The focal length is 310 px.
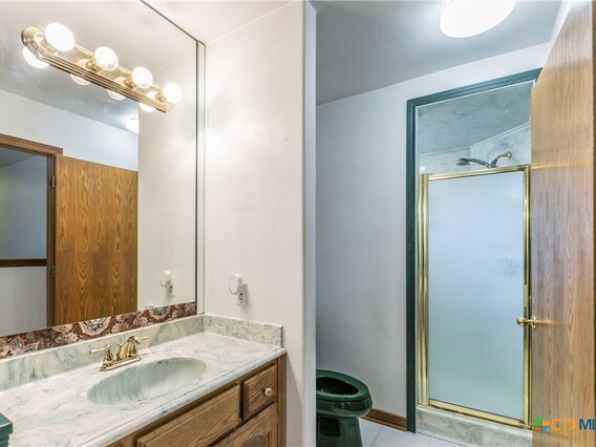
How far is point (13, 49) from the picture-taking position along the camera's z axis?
1.01m

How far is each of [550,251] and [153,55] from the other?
190 cm

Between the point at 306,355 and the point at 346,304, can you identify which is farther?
the point at 346,304

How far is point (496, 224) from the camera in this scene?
203 centimetres

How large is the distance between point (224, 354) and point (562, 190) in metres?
1.35

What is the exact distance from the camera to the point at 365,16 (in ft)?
4.89

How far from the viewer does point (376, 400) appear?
7.10 feet

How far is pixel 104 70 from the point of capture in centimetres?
122

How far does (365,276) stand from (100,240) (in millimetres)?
1677

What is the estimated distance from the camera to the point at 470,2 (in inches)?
51.9

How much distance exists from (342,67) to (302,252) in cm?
129

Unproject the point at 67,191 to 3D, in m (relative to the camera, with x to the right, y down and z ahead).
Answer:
(-0.91, -0.13, 1.18)

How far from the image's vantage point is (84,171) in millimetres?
1227

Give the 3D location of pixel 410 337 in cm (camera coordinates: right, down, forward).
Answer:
(75, 76, 207)

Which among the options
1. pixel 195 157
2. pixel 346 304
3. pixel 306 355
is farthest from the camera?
pixel 346 304

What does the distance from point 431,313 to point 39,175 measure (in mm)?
2270

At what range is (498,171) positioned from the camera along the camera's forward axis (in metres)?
2.03

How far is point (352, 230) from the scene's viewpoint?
2318mm

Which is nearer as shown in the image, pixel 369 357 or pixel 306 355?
pixel 306 355

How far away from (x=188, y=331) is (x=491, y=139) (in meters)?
2.33

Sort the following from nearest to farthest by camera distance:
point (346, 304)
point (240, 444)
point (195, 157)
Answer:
point (240, 444)
point (195, 157)
point (346, 304)

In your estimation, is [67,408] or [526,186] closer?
[67,408]

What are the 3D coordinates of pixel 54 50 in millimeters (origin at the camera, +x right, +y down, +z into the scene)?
(-887, -627, 1080)
